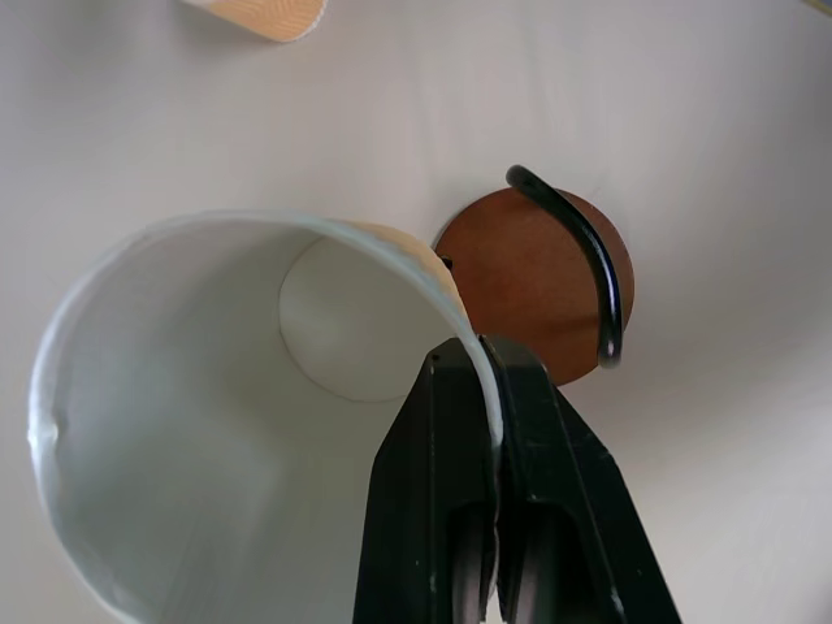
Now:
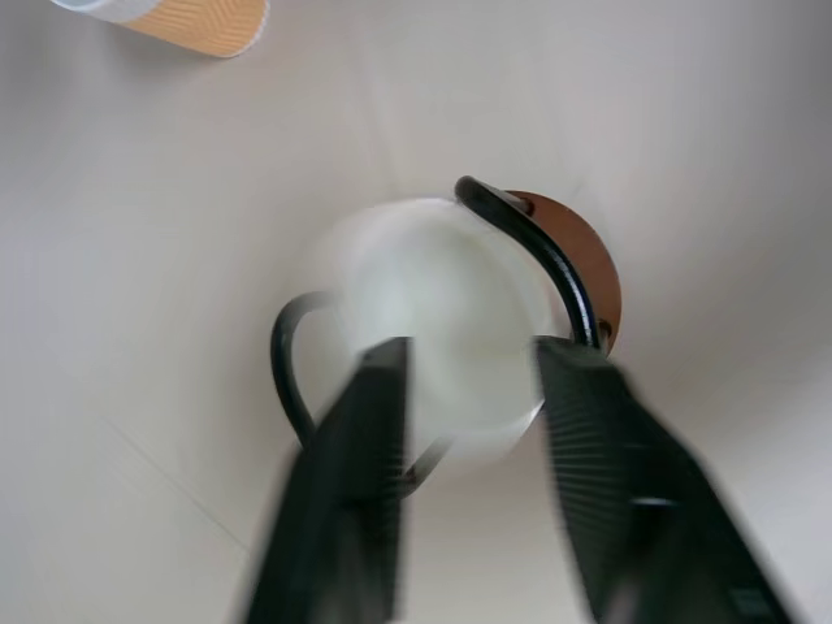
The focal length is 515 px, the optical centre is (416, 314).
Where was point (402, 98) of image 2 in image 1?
[445, 91]
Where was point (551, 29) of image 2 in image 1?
[588, 38]
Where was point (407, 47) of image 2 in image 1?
[454, 45]
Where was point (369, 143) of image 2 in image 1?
[411, 130]
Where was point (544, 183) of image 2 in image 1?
[569, 179]
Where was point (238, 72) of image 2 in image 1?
[294, 55]
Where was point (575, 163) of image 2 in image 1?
[599, 162]
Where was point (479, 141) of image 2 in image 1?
[513, 135]
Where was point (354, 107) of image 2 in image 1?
[400, 96]
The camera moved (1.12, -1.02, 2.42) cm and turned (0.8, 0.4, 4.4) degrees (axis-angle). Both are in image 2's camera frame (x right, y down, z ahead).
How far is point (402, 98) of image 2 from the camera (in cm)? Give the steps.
Match in image 1: (445, 91)
Lens distortion: small
With the camera's turn undone = (445, 91) rotated by (-0.8, -0.4, -4.4) degrees = (424, 98)
Disparity in x = 424 − 402 = 22 px
Pixels from centre = 424 − 416 = 8 px
Depth = (focal length × move right − pixels from centre × move ahead) / disparity = (515 × 1.12 − 8 × 2.42) / 22 = (576.8 − 19.36) / 22 = 557.44 / 22 = 25.3 cm
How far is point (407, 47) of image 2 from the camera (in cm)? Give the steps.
Match in image 1: (454, 45)
Lens distortion: small
With the camera's turn undone = (454, 45) rotated by (-0.8, -0.4, -4.4) degrees = (430, 52)
Disparity in x = 430 − 407 = 23 px
Pixels from centre = 430 − 416 = 14 px
Depth = (focal length × move right − pixels from centre × move ahead) / disparity = (515 × 1.12 − 14 × 2.42) / 23 = (576.8 − 33.88) / 23 = 542.92 / 23 = 23.6 cm
